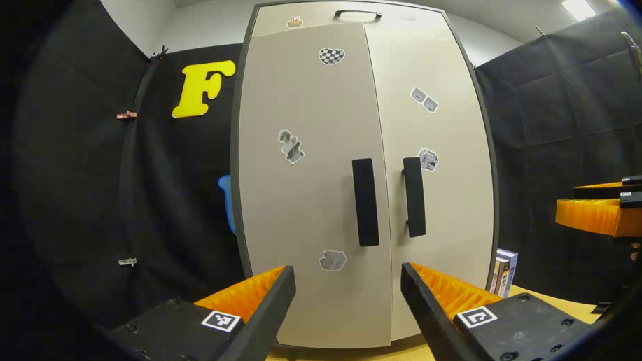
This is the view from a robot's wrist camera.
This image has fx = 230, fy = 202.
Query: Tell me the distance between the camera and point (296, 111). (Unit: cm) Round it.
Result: 39 cm
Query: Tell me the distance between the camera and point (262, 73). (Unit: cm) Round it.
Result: 40 cm
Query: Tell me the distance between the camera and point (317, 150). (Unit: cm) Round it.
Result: 38 cm
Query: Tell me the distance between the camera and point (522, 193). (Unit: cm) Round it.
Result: 79 cm
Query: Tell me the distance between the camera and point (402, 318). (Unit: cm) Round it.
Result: 34 cm
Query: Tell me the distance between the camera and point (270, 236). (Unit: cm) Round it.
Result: 39 cm
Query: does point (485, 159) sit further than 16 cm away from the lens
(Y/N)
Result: Y
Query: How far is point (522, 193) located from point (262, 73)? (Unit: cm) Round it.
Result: 125 cm
